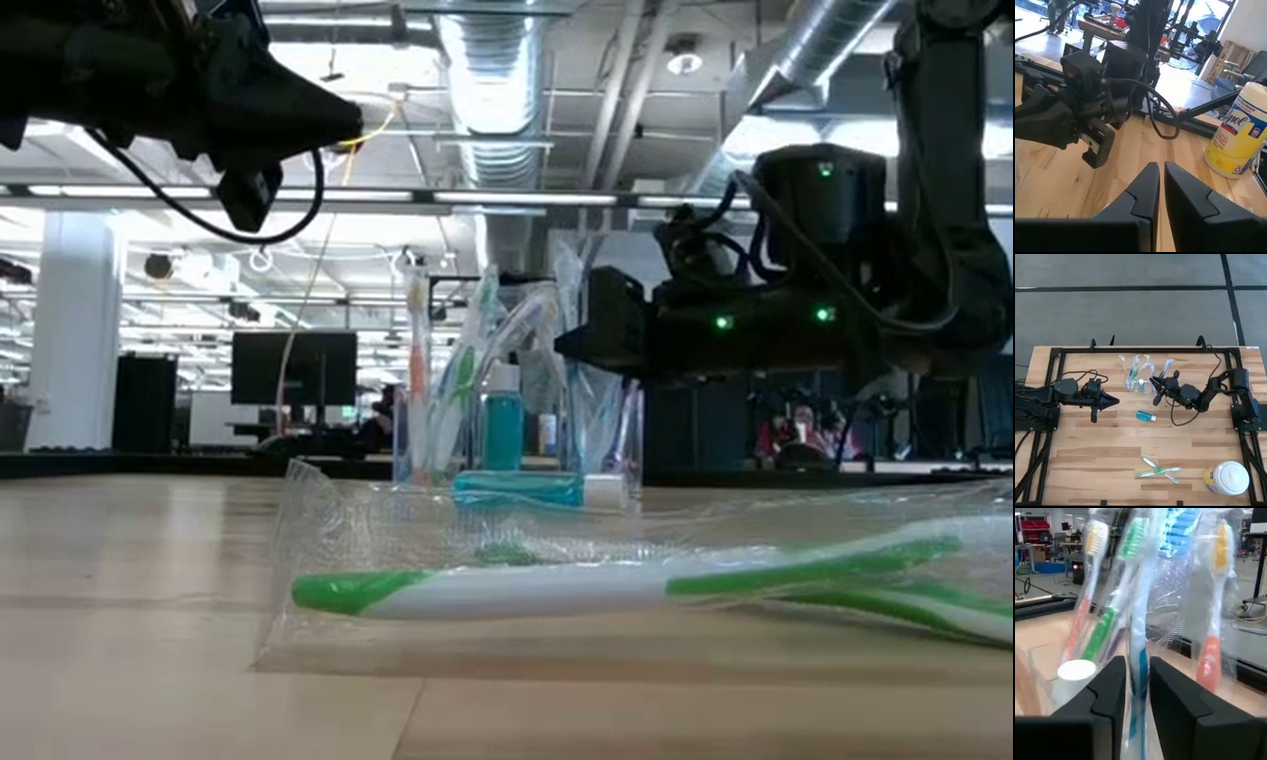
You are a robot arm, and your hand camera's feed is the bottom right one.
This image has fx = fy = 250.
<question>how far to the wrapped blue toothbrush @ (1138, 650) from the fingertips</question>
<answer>1.5 centimetres</answer>
